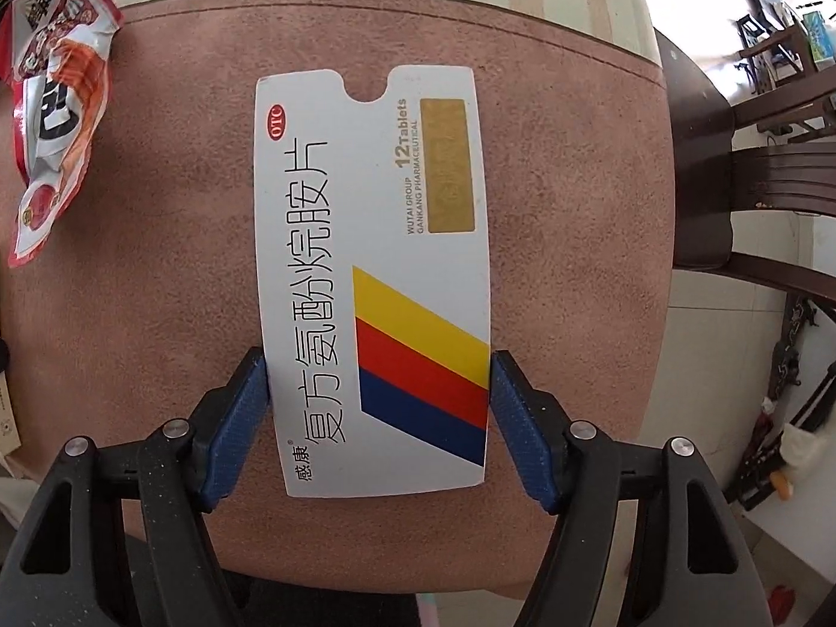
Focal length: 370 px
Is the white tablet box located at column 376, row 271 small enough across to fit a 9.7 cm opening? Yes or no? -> Yes.
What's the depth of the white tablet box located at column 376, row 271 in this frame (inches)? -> Approx. 3.8 in.
